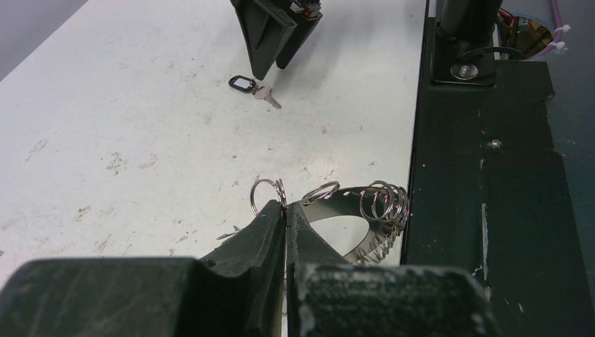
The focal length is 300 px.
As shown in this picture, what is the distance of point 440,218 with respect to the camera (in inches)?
10.88

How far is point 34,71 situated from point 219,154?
44.5 cm

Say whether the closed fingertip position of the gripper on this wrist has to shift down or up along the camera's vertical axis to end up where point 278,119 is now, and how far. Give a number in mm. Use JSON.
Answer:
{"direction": "up", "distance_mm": 82}

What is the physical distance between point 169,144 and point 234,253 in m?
0.340

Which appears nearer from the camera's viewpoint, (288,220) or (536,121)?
(288,220)

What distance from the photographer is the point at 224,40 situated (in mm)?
491

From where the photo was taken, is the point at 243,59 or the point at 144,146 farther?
the point at 243,59

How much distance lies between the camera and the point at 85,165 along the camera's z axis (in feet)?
1.277

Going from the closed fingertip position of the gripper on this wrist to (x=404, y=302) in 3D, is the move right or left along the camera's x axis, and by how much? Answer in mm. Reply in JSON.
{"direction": "right", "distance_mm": 16}

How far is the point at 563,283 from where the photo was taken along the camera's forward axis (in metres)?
0.233

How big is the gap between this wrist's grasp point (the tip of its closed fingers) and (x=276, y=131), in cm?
22.7

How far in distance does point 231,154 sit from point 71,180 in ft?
0.690

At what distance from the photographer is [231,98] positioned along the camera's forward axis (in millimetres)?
412

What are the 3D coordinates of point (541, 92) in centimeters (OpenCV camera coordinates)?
(27.2, -8.9, 33.3)

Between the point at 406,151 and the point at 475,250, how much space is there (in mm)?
116

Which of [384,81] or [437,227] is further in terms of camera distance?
[384,81]

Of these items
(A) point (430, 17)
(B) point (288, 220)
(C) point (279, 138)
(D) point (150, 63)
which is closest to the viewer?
(B) point (288, 220)

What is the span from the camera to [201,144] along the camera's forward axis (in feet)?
1.231

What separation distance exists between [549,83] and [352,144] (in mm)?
233

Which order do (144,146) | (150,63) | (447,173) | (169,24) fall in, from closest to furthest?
(447,173) → (144,146) → (150,63) → (169,24)

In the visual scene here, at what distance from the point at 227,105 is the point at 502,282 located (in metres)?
0.353

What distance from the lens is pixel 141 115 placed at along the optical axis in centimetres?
42.4

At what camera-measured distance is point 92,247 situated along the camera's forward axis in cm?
32.1

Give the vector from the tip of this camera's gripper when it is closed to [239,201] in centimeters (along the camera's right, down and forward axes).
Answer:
(-5.4, 1.4, 17.2)

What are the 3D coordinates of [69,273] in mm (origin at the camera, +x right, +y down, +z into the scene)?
(-25, 11, 33)

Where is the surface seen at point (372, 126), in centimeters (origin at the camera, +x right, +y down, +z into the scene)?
(8.8, -5.2, 34.7)

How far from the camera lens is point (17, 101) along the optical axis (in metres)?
0.494
